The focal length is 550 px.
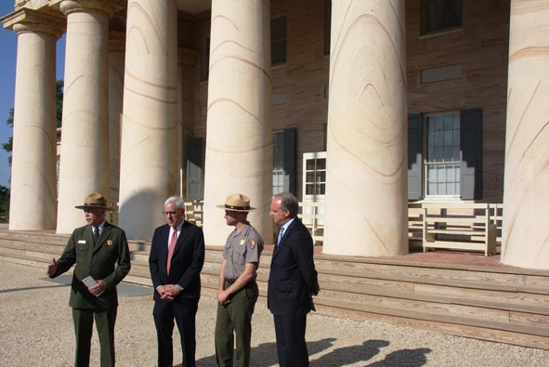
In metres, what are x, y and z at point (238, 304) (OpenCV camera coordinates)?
(-0.34, 1.13, 5.13)

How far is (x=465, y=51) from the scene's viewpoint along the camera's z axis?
14.1m

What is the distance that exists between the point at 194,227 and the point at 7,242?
530 inches

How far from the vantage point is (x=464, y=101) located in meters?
14.0

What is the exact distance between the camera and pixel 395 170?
906 cm

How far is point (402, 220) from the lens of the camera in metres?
9.21

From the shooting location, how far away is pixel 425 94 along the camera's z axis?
579 inches

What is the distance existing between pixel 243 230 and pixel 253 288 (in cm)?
56

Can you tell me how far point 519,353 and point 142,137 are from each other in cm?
944

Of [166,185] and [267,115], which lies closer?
[267,115]

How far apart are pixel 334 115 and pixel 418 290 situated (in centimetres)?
325

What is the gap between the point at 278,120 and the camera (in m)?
17.8

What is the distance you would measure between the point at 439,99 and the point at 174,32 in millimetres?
7008

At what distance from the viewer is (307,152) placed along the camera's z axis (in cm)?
1665

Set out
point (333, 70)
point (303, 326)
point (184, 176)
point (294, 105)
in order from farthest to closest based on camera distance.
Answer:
1. point (184, 176)
2. point (294, 105)
3. point (333, 70)
4. point (303, 326)

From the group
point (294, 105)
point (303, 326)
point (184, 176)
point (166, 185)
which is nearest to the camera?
point (303, 326)

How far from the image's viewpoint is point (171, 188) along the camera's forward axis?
13360 mm

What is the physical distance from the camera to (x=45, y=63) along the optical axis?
17943 millimetres

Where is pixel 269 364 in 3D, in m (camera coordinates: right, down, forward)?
(-0.05, 2.02, 6.09)

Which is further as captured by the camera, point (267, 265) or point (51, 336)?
point (267, 265)

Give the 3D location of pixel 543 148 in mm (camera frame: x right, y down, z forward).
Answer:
(3646, -477, 7496)

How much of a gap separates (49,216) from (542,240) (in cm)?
1527

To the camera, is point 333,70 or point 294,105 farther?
point 294,105
